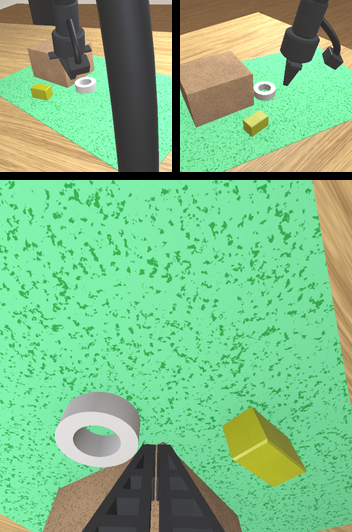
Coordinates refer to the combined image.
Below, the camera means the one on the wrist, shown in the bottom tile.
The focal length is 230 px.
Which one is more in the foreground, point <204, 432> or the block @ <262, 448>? block @ <262, 448>
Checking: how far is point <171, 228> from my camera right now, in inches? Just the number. 4.3
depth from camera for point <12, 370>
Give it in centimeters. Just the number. 14.3
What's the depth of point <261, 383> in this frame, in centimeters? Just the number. 16.0
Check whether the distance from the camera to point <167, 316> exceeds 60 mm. Yes.
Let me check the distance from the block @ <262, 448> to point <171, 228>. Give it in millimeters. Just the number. 135
